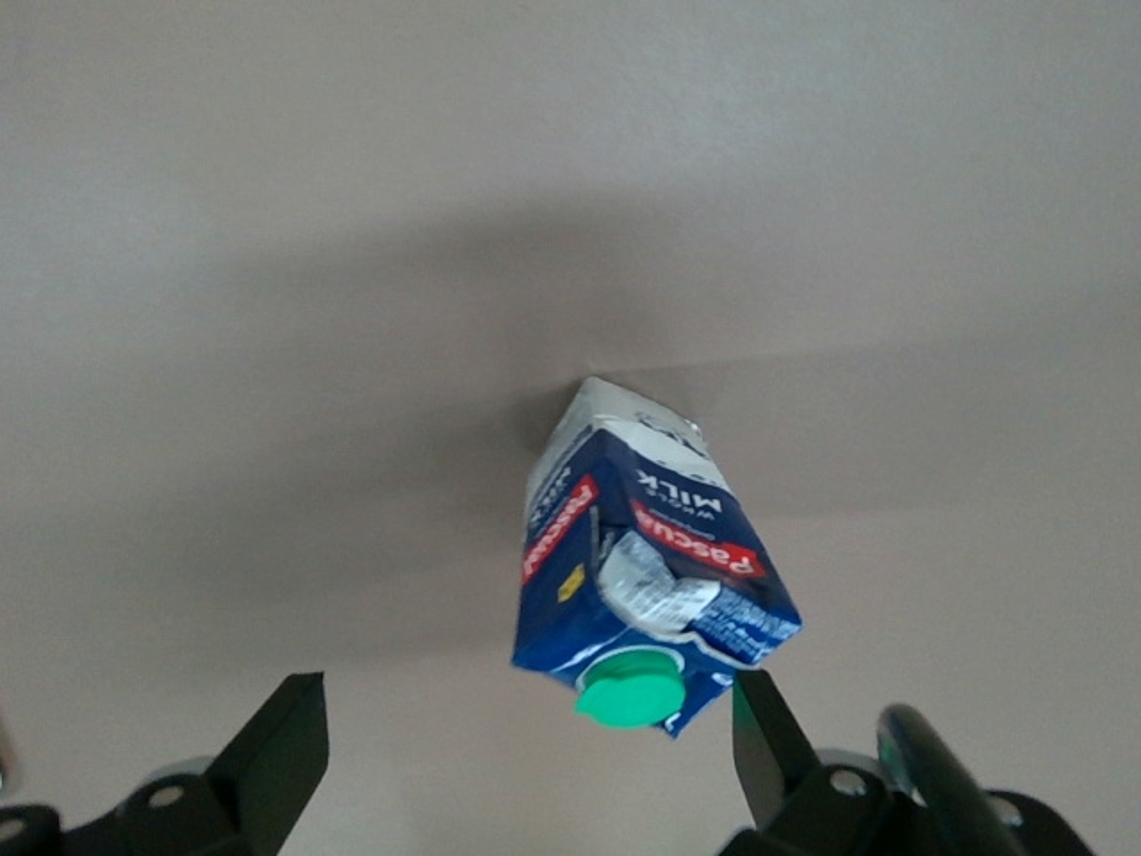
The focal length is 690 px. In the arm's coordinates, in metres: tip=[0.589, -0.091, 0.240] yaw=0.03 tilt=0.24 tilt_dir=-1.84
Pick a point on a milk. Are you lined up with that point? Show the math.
Milk: pixel (639, 557)
Going straight down, the gripper lands at: (565, 480)
Error right in the picture: about 0.026 m
Error up in the picture: about 0.008 m, after correcting for the viewing angle (in raw pixels, the point is below the landing spot)
Picture right, in the arm's axes = (cos(yaw), sin(yaw)) = (cos(0.03), sin(0.03)) = (1.000, 0.030)
Picture up, in the arm's axes = (-sin(yaw), cos(yaw)) = (-0.030, 1.000)
Move = error right * picture right + error up * picture up = 0.026 * (1.000, 0.030) + 0.008 * (-0.030, 1.000) = (0.026, 0.009) m
Target = tip + move = (0.589, -0.091) + (0.026, 0.009) = (0.615, -0.082) m
Distance to move = sqrt(0.026^2 + 0.009^2) = 0.028 m
Lined up (within 0.02 m)? 0.028 >= 0.02, so no
